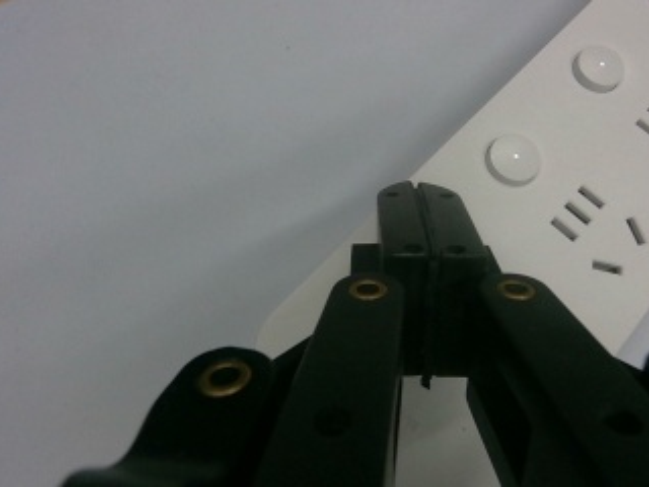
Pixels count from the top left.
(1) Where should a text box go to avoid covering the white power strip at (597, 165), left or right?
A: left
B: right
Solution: A
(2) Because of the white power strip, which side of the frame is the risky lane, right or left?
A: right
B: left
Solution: A
